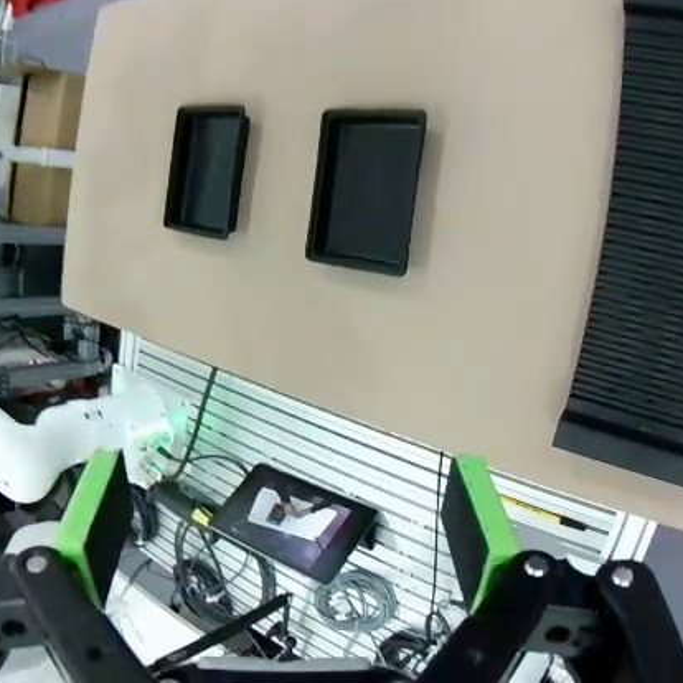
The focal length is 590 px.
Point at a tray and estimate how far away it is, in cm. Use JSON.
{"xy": [368, 164], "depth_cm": 70.2}
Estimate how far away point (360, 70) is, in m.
0.701
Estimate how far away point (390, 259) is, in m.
0.692
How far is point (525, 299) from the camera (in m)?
0.595
